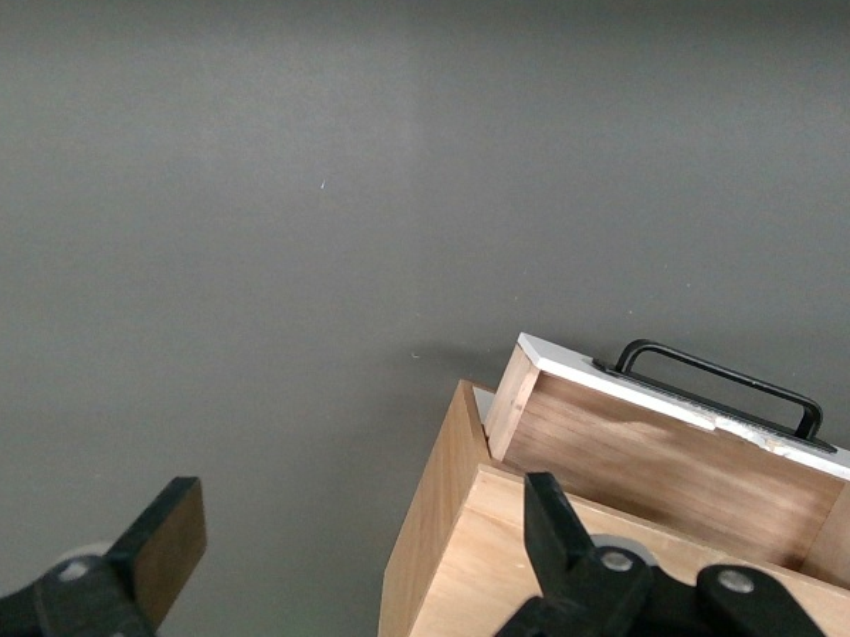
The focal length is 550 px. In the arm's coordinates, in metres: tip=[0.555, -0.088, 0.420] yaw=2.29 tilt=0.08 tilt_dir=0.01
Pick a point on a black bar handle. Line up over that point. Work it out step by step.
Black bar handle: at (810, 423)
Where the gripper would land: (412, 300)
Offset right in the picture: about 0.325 m
Offset up in the picture: about -0.084 m
Picture right, in the arm's axes = (cos(yaw), sin(yaw)) = (cos(2.29), sin(2.29)) = (-0.659, 0.752)
Picture up, in the arm's axes = (-sin(yaw), cos(yaw)) = (-0.752, -0.659)
Move = offset right * picture right + offset up * picture up = 0.325 * (-0.659, 0.752) + (-0.084) * (-0.752, -0.659) = (-0.151, 0.300) m
Goal = tip + move = (0.555, -0.088) + (-0.151, 0.300) = (0.404, 0.212) m
Distance to move = sqrt((-0.151)^2 + 0.300^2) = 0.336 m
Already lined up (within 0.02 m)? 0.336 >= 0.02, so no
